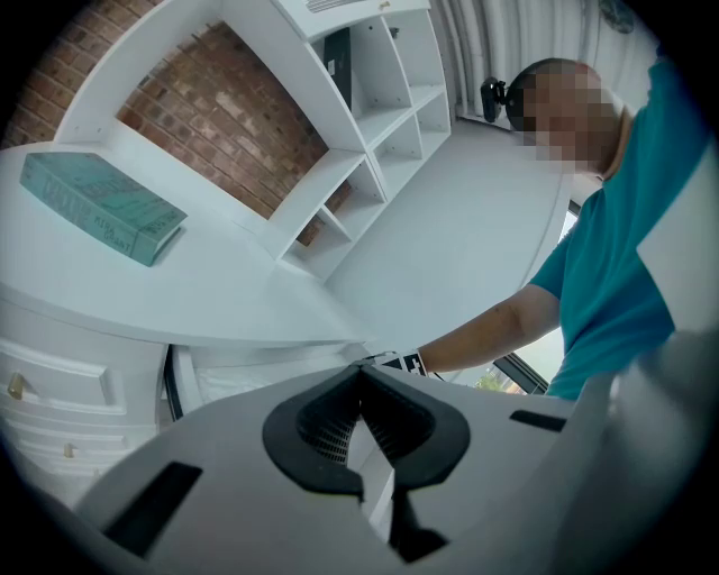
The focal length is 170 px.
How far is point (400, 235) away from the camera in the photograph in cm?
104.9

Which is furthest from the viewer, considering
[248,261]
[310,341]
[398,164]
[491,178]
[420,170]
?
[420,170]

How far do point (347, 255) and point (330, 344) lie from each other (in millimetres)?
868

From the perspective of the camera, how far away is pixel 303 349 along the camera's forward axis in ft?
1.245

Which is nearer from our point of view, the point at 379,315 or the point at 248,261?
the point at 248,261

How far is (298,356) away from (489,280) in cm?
93.9

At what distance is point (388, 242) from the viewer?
1074 mm

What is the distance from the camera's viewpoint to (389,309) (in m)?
0.964

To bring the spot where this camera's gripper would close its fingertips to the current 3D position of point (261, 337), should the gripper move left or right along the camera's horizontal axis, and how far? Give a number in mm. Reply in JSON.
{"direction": "left", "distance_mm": 143}

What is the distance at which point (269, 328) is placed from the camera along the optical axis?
0.243 m

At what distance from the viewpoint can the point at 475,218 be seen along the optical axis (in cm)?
86.7

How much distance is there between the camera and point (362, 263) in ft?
3.658

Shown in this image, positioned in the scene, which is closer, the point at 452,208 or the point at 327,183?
the point at 327,183

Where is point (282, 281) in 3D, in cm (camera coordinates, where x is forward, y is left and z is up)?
(46.0, 21.7, 1.2)

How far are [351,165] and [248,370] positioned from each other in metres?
0.664

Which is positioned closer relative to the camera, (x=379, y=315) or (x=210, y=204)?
(x=210, y=204)

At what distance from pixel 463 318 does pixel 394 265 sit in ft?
1.603

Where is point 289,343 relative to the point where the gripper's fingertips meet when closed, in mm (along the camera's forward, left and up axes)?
(149, 121, -41)

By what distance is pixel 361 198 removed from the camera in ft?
2.680

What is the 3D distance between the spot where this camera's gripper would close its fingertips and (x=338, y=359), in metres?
0.490

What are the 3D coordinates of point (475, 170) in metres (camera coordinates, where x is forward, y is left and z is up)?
(0.929, -0.835, 0.825)

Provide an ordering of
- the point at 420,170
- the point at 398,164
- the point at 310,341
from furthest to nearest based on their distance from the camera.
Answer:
the point at 420,170 → the point at 398,164 → the point at 310,341

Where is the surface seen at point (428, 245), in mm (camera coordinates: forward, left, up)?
(957, -418, 241)

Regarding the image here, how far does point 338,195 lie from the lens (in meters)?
0.877

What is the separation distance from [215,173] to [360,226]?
0.641 m

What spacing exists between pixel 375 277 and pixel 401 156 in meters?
0.723

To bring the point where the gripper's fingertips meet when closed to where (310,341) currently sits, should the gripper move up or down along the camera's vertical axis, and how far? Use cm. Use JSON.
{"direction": "down", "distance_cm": 5.5}
